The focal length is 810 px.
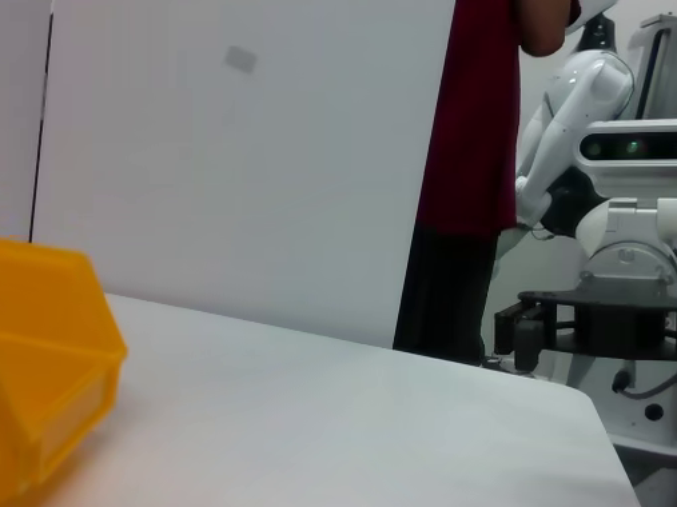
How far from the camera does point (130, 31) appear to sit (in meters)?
0.817

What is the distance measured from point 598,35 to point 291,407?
1.608 m

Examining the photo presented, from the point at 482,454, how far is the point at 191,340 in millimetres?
290

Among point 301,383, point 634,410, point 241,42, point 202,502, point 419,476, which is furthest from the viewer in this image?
point 634,410

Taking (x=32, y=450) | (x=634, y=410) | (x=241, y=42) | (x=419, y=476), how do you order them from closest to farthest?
(x=32, y=450), (x=419, y=476), (x=241, y=42), (x=634, y=410)

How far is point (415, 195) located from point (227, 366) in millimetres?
265

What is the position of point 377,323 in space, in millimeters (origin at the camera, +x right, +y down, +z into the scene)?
(41, 74, 861)

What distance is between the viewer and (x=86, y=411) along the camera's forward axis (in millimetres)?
491

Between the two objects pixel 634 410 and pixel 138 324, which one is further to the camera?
pixel 634 410

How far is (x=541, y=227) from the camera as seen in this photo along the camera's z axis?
7.051 feet

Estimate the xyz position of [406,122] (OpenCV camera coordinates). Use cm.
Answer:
(6.8, -13.2, 81.4)

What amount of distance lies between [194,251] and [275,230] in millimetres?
91

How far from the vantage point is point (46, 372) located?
20.62 inches

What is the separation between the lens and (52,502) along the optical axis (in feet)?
1.519

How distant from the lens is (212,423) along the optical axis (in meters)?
0.592

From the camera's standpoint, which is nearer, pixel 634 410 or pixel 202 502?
pixel 202 502

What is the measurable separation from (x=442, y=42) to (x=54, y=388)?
1.612 ft

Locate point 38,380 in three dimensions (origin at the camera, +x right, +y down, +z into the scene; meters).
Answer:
(-0.191, 0.081, 0.523)

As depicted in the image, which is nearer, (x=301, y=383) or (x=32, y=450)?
(x=32, y=450)

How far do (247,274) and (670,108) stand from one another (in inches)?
55.48

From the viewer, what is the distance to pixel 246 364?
0.716 metres

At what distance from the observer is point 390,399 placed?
0.690 m

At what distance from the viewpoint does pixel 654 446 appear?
1.999 metres
